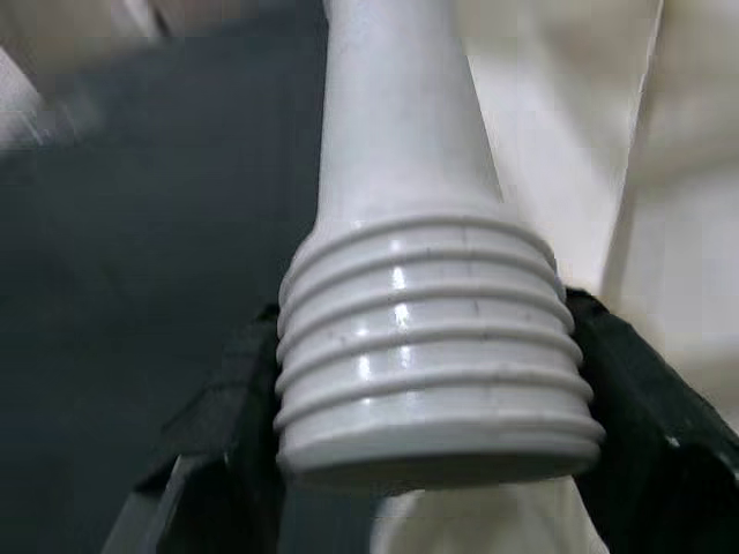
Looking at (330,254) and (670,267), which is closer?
(330,254)

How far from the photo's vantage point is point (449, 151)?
0.077m

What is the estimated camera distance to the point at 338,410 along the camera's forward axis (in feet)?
0.193

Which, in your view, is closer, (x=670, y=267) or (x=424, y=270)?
(x=424, y=270)

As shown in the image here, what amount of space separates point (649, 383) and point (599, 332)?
1.1 centimetres

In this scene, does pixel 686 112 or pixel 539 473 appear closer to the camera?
pixel 539 473

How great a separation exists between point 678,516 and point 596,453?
0.038 feet

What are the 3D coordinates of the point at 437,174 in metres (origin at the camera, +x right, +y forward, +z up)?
(0.011, 0.073, 0.015)

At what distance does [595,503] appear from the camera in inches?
2.81

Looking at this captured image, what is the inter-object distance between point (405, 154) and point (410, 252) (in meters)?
0.022

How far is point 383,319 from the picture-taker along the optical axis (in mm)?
60

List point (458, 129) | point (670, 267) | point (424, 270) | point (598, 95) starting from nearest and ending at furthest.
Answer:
1. point (424, 270)
2. point (458, 129)
3. point (670, 267)
4. point (598, 95)

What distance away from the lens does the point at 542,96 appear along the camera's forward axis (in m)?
0.269

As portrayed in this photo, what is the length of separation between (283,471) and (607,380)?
4.9cm

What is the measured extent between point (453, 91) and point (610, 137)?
0.589 ft

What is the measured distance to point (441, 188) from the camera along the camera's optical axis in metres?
0.071

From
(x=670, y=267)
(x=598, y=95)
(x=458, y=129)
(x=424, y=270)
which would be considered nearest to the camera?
(x=424, y=270)

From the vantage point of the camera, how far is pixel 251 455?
2.50 inches

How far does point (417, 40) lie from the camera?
0.303 feet

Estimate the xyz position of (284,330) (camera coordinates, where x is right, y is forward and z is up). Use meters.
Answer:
(-0.013, 0.076, -0.010)

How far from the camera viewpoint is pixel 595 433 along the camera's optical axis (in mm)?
63

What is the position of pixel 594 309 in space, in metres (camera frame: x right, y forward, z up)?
(0.039, 0.080, -0.007)

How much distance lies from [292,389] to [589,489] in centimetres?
4.9
